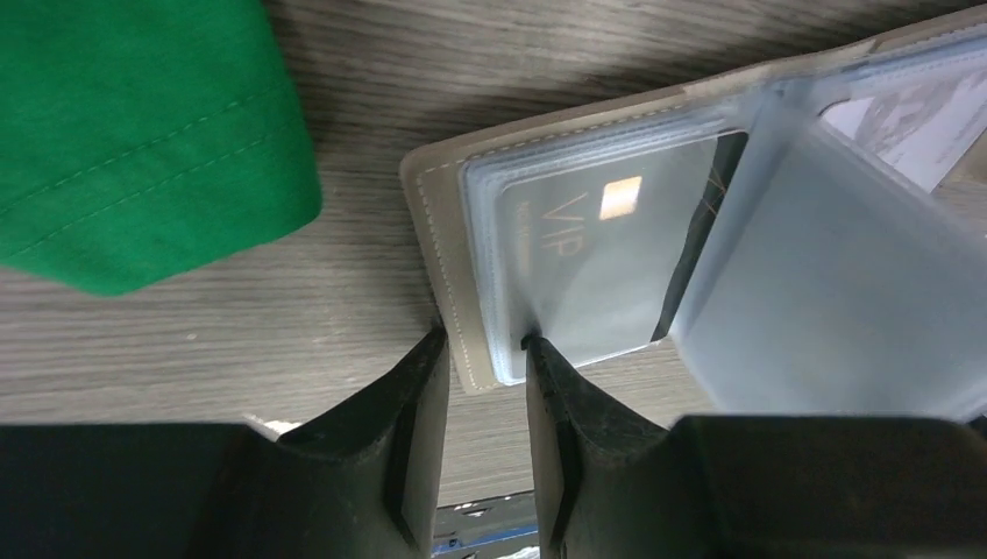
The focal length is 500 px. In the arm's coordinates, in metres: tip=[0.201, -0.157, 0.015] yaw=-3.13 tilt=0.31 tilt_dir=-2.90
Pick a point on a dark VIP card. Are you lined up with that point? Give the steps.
Dark VIP card: pixel (608, 221)
Spot straight below the gripper: (484, 341)
Error right in the picture: about 0.030 m
Error up in the picture: about 0.043 m
Picture right, in the arm's axes = (cos(yaw), sin(yaw)) = (cos(-3.13), sin(-3.13)) = (-1.000, -0.012)
Picture up, in the arm's axes = (-sin(yaw), cos(yaw)) = (0.012, -1.000)
Move = error right * picture right + error up * picture up = 0.030 * (-1.000, -0.012) + 0.043 * (0.012, -1.000) = (-0.029, -0.043) m
Goal = tip + move = (0.201, -0.157) + (-0.029, -0.043) = (0.172, -0.200) m
Length of the move = sqrt((-0.029)^2 + (-0.043)^2) = 0.052 m
Lined up (within 0.02 m)? 0.052 >= 0.02, so no
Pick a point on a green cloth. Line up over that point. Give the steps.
Green cloth: pixel (158, 177)
Spot straight below the gripper: (484, 341)
Error right in the picture: about -0.055 m
Error up in the picture: about 0.076 m
Picture right, in the arm's axes = (cos(yaw), sin(yaw)) = (cos(-3.13), sin(-3.13)) = (-1.000, -0.012)
Picture up, in the arm's axes = (-sin(yaw), cos(yaw)) = (0.012, -1.000)
Move = error right * picture right + error up * picture up = -0.055 * (-1.000, -0.012) + 0.076 * (0.012, -1.000) = (0.056, -0.075) m
Goal = tip + move = (0.201, -0.157) + (0.056, -0.075) = (0.257, -0.232) m
Length of the move = sqrt(0.056^2 + (-0.075)^2) = 0.094 m
Already lined up (within 0.02 m)? 0.094 >= 0.02, so no
